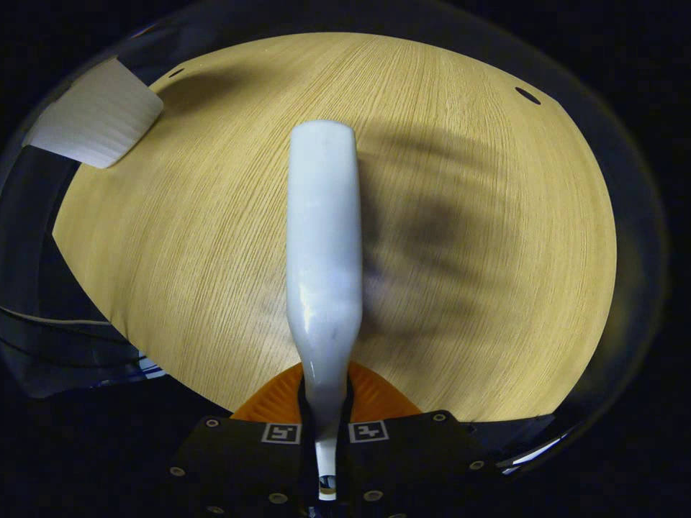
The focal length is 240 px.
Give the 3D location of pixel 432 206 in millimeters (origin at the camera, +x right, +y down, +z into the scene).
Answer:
(66, -45, 167)

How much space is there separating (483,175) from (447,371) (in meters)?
0.18

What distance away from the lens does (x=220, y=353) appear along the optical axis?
16.4 centimetres

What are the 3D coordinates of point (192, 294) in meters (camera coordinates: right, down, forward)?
(-0.130, 0.032, 0.171)

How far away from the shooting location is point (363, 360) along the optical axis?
0.16 m

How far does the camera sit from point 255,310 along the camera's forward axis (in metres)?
0.17

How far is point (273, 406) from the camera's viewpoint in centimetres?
8.0

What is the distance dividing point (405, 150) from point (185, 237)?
207mm

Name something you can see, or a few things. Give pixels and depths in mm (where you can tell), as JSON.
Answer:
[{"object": "desktop", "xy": [488, 216], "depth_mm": 163}, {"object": "white broom", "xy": [322, 237]}, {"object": "ribbed white bin", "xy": [96, 122]}]

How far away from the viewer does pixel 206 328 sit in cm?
16.7

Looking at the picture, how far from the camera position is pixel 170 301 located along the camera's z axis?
0.17 m

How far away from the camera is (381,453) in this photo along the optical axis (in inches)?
1.95

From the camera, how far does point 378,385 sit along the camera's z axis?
101 mm

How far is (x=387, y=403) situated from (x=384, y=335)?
0.247 feet

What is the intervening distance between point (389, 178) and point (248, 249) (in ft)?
0.41
